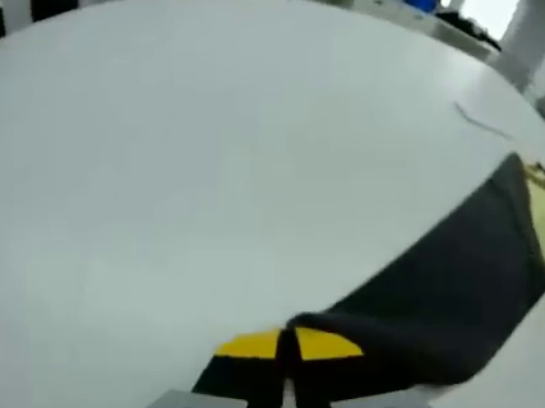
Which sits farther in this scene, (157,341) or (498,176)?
(498,176)

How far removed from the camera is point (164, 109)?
0.23 metres

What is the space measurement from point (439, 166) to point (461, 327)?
0.17 meters

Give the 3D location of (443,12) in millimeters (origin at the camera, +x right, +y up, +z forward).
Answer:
(1647, 1933, 1762)

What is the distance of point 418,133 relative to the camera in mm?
269

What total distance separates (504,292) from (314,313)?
6.95 inches

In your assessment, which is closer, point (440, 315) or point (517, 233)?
point (440, 315)

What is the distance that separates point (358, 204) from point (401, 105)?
0.20 meters

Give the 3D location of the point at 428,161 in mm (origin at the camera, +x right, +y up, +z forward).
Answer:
(158, 45, 242)

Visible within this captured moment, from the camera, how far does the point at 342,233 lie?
17.6 cm

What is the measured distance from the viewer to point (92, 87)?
25.2cm

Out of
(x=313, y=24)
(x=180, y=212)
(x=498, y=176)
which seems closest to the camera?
(x=180, y=212)

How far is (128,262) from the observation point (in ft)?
0.47

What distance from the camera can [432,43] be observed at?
0.64 meters

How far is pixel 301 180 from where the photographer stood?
19.9 centimetres

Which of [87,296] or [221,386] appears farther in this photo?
[87,296]

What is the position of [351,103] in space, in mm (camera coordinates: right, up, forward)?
(87, 113, 280)

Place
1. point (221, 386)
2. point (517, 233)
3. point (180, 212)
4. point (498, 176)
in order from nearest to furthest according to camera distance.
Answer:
point (221, 386) → point (180, 212) → point (517, 233) → point (498, 176)

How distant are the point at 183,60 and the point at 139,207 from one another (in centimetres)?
22.7

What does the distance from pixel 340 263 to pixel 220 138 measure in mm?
135

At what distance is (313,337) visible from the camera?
4.09 inches

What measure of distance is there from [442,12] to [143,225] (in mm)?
3068

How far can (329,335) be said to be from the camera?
10.3cm
